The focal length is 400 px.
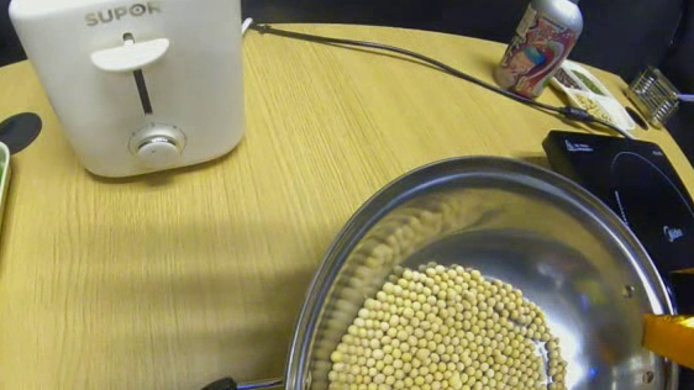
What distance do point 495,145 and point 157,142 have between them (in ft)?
0.958

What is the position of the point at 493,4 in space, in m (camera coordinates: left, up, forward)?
(-0.233, 0.320, 0.491)

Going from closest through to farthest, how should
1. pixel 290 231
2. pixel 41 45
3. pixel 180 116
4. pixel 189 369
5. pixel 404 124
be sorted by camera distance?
1. pixel 41 45
2. pixel 189 369
3. pixel 180 116
4. pixel 290 231
5. pixel 404 124

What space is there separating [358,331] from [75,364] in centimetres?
16.9

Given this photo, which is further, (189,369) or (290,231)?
(290,231)

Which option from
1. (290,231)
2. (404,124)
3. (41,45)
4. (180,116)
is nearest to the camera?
(41,45)

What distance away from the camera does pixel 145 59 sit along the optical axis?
0.158 m

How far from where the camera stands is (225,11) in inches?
6.93

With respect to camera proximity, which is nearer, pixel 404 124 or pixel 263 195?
pixel 263 195

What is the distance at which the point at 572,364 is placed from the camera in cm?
22.8

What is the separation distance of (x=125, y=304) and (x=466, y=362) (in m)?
0.214

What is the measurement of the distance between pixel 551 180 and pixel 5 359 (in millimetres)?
357

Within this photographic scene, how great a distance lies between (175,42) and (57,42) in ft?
0.194

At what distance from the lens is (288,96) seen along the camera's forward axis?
335 millimetres

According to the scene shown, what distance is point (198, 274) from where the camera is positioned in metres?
0.219

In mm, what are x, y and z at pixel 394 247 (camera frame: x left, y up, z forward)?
(-27, -32, 218)

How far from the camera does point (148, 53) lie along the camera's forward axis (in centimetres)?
16.0

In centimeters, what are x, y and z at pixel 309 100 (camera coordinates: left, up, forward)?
(2.9, 9.4, 33.7)

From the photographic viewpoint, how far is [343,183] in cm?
28.7

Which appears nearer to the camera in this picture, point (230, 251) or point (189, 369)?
point (189, 369)

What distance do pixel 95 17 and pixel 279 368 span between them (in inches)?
8.93

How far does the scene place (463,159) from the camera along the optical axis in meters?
0.210

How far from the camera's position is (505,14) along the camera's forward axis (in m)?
0.508
